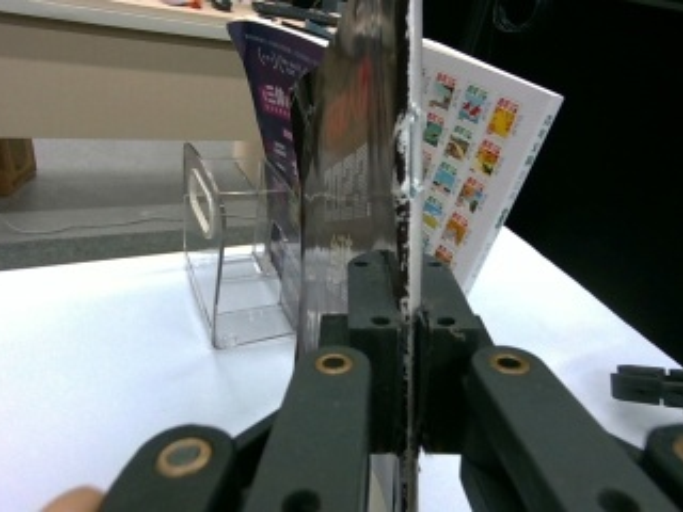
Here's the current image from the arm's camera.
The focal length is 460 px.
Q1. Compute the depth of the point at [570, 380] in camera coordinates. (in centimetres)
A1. around 47.5 centimetres

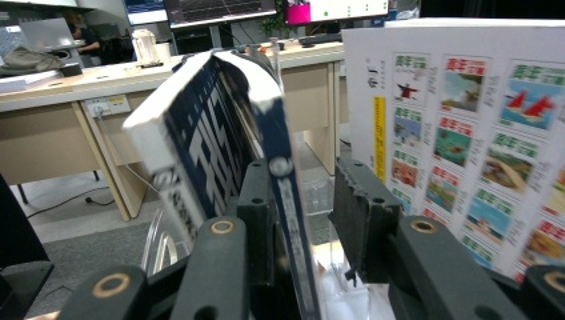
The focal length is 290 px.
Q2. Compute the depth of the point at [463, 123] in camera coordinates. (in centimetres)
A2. around 17.0 centimetres

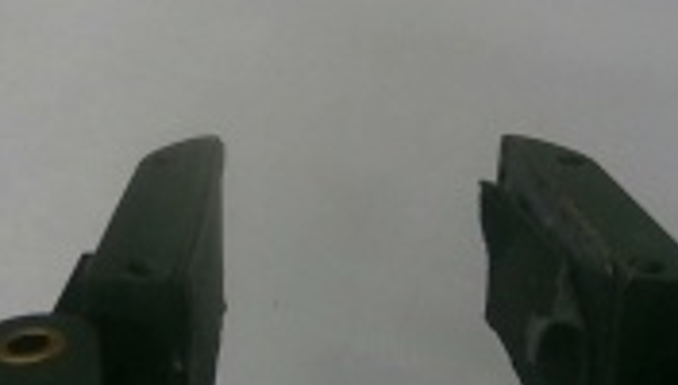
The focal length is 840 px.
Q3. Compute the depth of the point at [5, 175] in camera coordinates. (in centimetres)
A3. around 18.5 centimetres

